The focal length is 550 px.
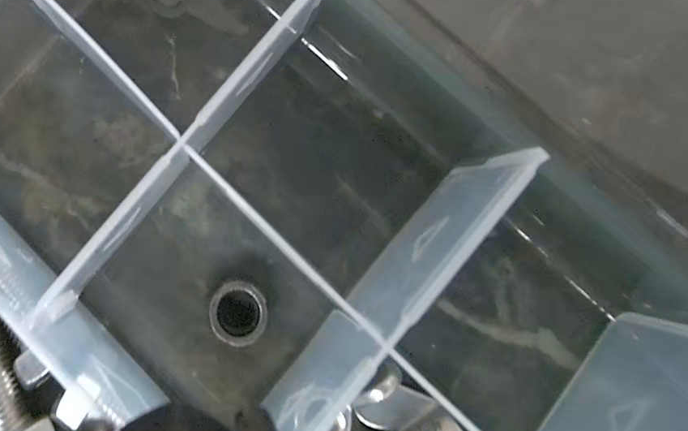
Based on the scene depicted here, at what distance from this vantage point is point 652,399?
7.59 inches

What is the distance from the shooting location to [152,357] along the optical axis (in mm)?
194

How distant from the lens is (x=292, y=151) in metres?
0.205

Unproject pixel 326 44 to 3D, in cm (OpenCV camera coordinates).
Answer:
(-0.7, -5.9, 20.3)

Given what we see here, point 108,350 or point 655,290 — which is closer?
point 108,350

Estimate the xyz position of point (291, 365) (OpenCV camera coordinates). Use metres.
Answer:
(-0.021, 0.048, 0.202)

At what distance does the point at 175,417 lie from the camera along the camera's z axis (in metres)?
0.096

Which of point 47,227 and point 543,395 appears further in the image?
point 543,395

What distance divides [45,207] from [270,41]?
106 mm

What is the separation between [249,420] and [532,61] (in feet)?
0.584

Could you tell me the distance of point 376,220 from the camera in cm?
21.2

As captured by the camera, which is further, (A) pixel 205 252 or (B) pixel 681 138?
(B) pixel 681 138

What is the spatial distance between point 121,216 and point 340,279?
0.092 m

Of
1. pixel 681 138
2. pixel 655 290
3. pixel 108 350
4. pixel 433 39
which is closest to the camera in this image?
pixel 108 350

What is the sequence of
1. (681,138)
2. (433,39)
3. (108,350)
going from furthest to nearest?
(681,138) > (433,39) > (108,350)

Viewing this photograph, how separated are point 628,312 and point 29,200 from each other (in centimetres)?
20.8

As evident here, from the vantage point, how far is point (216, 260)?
19.9 cm

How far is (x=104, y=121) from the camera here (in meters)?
0.189

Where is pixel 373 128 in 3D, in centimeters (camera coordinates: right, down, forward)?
(0.9, -3.0, 21.1)

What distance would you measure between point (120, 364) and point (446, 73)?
132 millimetres

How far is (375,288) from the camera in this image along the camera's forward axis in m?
0.190

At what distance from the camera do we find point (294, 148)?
20.5 centimetres

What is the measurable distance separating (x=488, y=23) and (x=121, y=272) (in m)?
0.162
